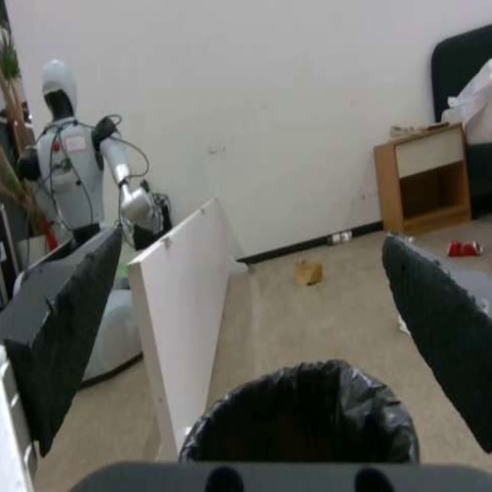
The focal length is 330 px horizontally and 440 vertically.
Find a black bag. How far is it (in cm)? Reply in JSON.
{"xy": [317, 412], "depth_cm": 45.1}
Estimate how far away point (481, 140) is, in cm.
177.3
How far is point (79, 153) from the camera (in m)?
1.506
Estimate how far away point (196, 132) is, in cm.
231.7
